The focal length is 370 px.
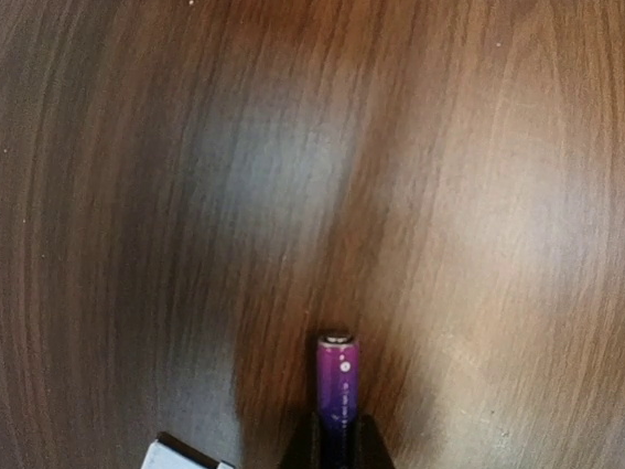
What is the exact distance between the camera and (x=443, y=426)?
0.305 feet

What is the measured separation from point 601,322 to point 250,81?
0.419 feet

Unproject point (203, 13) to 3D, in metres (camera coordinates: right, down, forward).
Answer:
(-0.034, -0.068, 0.098)

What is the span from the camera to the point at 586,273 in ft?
0.291

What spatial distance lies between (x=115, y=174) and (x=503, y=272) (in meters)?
0.115

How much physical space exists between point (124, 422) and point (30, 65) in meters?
0.133

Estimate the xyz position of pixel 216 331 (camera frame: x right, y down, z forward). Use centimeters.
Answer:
(-2.7, 2.7, 9.8)

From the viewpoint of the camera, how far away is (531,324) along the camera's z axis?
0.091 m

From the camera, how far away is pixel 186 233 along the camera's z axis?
99mm

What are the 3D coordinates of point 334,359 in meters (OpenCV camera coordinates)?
(0.005, 0.029, 0.084)

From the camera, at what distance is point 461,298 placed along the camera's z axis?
3.64 inches

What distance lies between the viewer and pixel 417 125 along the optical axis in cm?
9.3

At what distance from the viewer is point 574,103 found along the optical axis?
88 millimetres

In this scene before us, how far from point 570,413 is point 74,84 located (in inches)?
7.73

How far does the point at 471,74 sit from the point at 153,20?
9.9cm

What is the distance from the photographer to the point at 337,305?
9.5cm

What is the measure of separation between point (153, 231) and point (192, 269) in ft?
0.053

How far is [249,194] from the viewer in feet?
0.318
